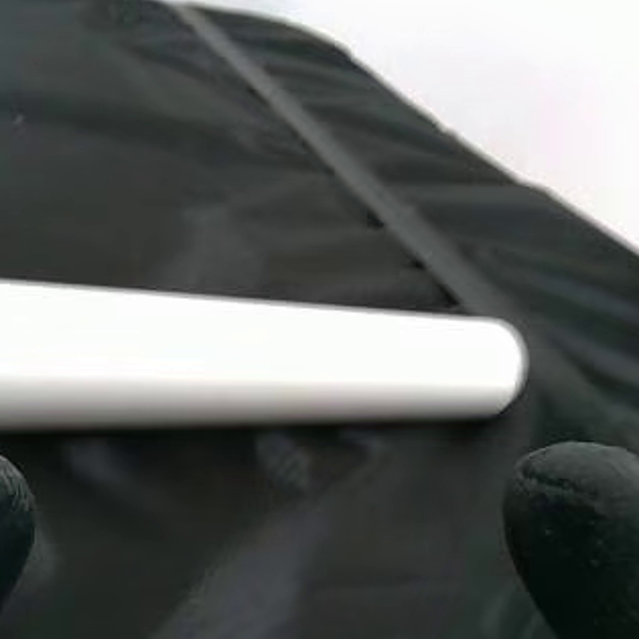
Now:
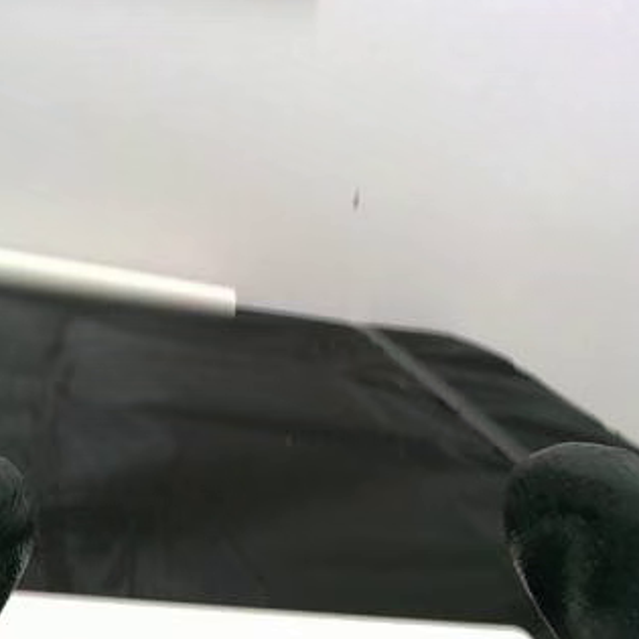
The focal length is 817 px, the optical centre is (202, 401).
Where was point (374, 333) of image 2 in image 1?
[187, 11]
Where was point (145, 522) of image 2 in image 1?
out of view
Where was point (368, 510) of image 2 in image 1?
[116, 204]
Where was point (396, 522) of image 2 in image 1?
[151, 220]
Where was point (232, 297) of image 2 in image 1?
out of view
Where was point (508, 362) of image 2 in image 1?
[345, 53]
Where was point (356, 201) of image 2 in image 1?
out of view
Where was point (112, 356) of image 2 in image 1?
out of view
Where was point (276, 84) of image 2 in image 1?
out of view
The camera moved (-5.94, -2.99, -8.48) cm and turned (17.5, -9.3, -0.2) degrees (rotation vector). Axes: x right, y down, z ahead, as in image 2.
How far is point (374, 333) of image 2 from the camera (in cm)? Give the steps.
Match in image 1: (187, 11)
Lens distortion: small
With the camera's turn undone = (187, 11) rotated by (-17.5, 9.3, 0.2) degrees = (318, 284)
Parallax in x = 318 − 374 = -56 px
Pixels from centre = 318 − 202 = 116 px
Depth = (focal length × move right − pixels from centre × move ahead) / parallax = (817 × (-5.94) − 116 × (-8.48)) / (-56) = (-4852.98 − (-983.68)) / (-56) = -3869.3 / (-56) = 69.1 cm
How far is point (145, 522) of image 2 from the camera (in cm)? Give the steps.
Match in image 1: out of view, so can't triangulate
Depth by eye ≈ 33.2 cm
